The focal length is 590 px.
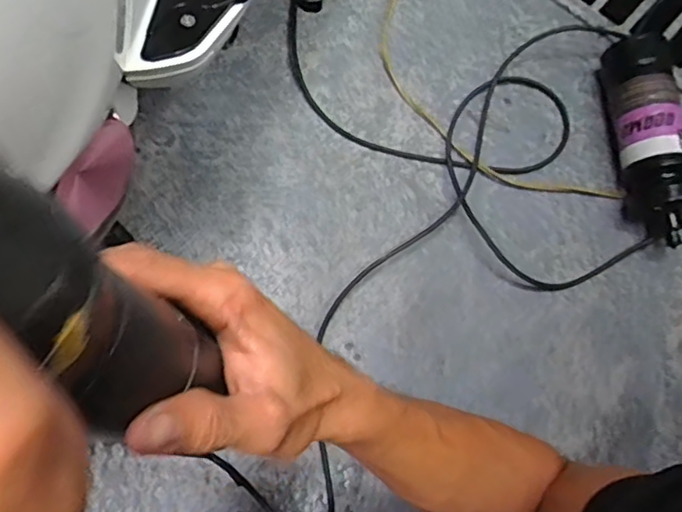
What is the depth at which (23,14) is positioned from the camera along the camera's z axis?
0.834 ft

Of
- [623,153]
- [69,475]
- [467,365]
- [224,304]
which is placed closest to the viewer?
[69,475]

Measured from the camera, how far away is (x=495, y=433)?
0.401m

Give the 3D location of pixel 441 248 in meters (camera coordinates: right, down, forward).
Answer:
(0.134, -0.010, 0.797)

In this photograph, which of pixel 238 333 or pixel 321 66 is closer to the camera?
pixel 238 333

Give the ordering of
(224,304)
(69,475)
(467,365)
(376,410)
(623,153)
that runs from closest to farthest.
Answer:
1. (69,475)
2. (224,304)
3. (376,410)
4. (467,365)
5. (623,153)

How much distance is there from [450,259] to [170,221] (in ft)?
1.236

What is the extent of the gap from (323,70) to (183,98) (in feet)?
0.670

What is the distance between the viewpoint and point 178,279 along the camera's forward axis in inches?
9.50

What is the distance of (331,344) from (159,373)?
19.91 inches

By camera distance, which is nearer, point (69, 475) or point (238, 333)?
point (69, 475)

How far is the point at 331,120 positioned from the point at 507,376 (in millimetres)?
412

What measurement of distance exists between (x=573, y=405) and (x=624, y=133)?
37.3 cm

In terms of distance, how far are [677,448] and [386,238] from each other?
0.436 metres

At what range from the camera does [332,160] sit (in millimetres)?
815

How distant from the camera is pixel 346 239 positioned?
78.5cm

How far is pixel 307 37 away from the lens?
859 mm

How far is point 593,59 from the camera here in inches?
34.65

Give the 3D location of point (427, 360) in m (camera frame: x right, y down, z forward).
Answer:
(0.108, 0.131, 0.745)

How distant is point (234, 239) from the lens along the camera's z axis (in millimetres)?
776

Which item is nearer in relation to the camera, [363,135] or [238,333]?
[238,333]

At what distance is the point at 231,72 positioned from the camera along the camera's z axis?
32.93 inches

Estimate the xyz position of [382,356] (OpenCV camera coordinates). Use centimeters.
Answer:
(5.1, 12.7, 74.8)
